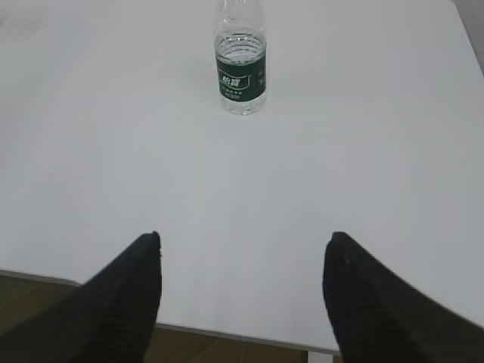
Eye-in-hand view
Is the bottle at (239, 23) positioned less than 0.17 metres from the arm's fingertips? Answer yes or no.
No
